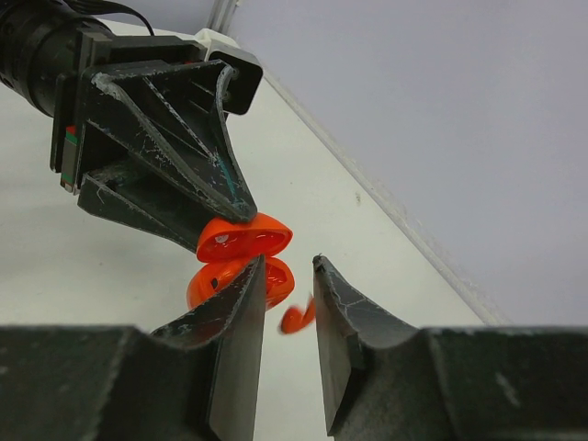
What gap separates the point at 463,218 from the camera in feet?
1.712

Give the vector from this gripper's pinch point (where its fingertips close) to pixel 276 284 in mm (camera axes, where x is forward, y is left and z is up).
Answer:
(10, 6, -11)

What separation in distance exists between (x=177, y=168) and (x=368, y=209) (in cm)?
46.5

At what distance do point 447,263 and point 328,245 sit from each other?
0.212 meters

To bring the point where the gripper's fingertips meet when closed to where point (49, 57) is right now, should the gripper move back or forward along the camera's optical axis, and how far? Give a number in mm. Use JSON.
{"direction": "forward", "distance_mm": 23}

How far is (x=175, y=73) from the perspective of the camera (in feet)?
0.573

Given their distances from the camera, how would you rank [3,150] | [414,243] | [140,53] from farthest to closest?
[414,243] → [3,150] → [140,53]

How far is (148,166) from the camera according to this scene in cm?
14.9

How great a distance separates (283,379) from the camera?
1.043 ft

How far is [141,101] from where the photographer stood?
0.513ft

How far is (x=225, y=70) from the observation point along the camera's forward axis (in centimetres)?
20.9

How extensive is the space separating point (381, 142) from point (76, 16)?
475 mm

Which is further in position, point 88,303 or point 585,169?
point 585,169

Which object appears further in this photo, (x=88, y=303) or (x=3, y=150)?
(x=3, y=150)

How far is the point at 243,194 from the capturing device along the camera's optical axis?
155 mm

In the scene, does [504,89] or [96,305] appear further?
[504,89]

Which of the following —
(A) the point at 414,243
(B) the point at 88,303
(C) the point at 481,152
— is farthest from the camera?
(A) the point at 414,243

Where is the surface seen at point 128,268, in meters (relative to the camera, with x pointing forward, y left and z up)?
(0.316, 0.147, -0.042)

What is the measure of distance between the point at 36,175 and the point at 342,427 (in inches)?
14.43

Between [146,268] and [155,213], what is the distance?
0.184m

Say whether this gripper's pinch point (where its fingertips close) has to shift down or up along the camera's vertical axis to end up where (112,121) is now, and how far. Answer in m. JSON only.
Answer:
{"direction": "up", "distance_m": 0.057}

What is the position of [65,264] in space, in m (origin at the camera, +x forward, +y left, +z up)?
(0.292, 0.187, -0.035)

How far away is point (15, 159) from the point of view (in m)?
0.332

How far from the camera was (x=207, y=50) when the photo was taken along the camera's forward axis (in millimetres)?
213

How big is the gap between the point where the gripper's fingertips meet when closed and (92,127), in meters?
0.101

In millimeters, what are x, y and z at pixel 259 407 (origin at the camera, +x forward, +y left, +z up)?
(292, 28, -152)

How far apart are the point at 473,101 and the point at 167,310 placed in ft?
1.496
